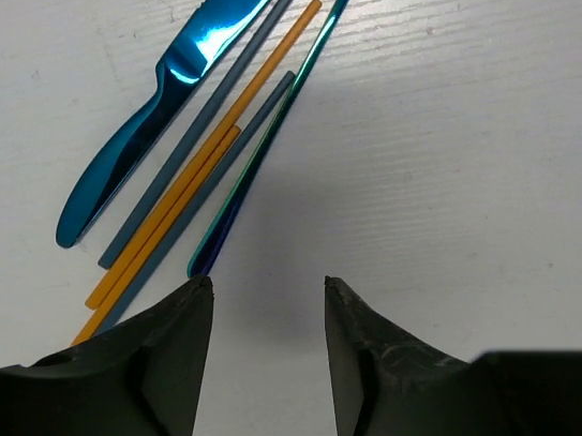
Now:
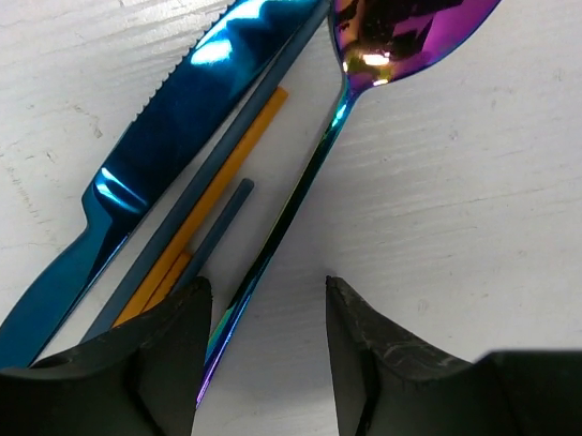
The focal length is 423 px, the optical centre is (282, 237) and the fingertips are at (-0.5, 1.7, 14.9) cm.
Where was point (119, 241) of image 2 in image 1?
[178, 107]
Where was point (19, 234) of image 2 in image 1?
[105, 98]
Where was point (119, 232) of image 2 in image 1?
[178, 98]
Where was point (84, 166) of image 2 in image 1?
[158, 45]
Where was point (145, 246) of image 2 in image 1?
[196, 112]
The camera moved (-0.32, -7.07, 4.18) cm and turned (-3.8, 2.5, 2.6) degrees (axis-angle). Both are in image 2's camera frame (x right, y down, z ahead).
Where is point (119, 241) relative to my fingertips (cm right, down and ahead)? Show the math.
In image 1: (178, 107)
Lens distortion: small
With the camera's turn undone = (178, 107) rotated by (3.8, -2.5, -2.6) degrees = (149, 79)
Shift in y = 79 − 241 = -162 px
Pixels from centre = 79 − 237 = -158 px
Depth = (focal length × move down − pixels from centre × move ahead) / shift = (423 × (-7.07) − (-158) × 4.18) / (-162) = (-2990.61 − (-660.44)) / (-162) = -2330.17 / (-162) = 14.4 cm
Right of the camera = (x − centre x) × depth / focal length = (119 − 282) × 14.4 / 423 = -5.5 cm
Down from the camera = (y − centre y) × depth / focal length = (241 − 237) × 14.4 / 423 = 0.1 cm
Offset = (right, down, depth) − fingertips = (-5.5, 0.1, 14.4) − (-0.5, 1.7, 14.9) = (-5.0, -1.6, -0.5) cm
Between the fingers? no
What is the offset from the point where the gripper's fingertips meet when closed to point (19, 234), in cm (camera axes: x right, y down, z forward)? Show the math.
In image 1: (105, 98)
Lens distortion: small
With the camera's turn undone = (105, 98) rotated by (3.8, -2.5, -2.6) degrees = (71, 72)
Shift in y = 72 − 234 = -162 px
Pixels from centre = 72 − 237 = -165 px
Depth = (focal length × move down − pixels from centre × move ahead) / shift = (423 × (-7.07) − (-165) × 4.18) / (-162) = (-2990.61 − (-689.7)) / (-162) = -2300.91 / (-162) = 14.2 cm
Right of the camera = (x − centre x) × depth / focal length = (19 − 282) × 14.2 / 423 = -8.8 cm
Down from the camera = (y − centre y) × depth / focal length = (234 − 237) × 14.2 / 423 = -0.1 cm
Offset = (right, down, depth) − fingertips = (-8.8, -0.1, 14.2) − (-0.5, 1.7, 14.9) = (-8.3, -1.8, -0.7) cm
Between the fingers? no
